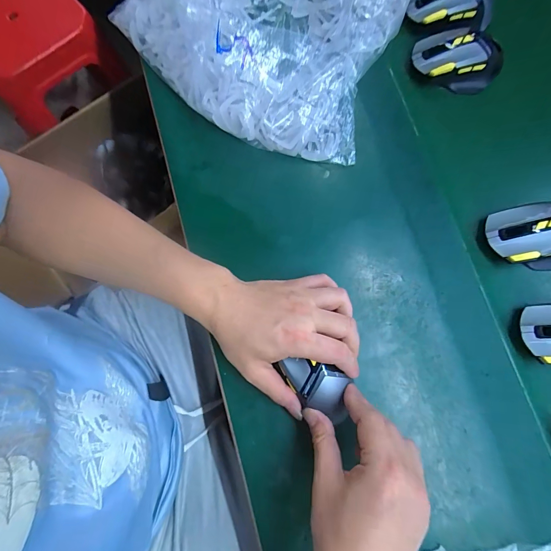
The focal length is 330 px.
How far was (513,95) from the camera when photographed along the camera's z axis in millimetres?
733

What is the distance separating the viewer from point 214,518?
1.304ft

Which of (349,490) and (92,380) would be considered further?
(92,380)

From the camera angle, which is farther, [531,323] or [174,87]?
[174,87]

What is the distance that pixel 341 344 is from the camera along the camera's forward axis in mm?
298

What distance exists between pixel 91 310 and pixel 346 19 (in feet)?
1.609

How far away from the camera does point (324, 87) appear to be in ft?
1.216

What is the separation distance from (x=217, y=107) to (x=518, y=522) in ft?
1.740

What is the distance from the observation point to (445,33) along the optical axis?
0.410 metres

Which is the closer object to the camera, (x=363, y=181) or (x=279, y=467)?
(x=279, y=467)

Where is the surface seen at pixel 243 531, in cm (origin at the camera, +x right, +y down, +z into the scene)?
(-3.9, 31.1, 39.6)

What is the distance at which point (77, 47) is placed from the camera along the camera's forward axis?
31.31 inches

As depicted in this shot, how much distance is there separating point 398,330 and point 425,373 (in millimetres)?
53

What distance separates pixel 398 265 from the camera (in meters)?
0.365

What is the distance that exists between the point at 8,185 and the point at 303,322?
28.2 cm

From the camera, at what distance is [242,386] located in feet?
1.108

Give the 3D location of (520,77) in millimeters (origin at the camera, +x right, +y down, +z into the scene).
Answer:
(523, -425, 699)

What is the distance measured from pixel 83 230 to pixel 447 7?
0.503 m

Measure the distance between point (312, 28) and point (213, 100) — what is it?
0.176 m

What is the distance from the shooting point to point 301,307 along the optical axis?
0.305m

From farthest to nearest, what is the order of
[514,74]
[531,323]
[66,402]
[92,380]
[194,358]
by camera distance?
[514,74] > [194,358] > [531,323] > [92,380] > [66,402]

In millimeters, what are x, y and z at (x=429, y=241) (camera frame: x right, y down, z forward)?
(177, -40, 375)

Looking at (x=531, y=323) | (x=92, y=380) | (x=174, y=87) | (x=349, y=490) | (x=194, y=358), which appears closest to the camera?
(x=349, y=490)
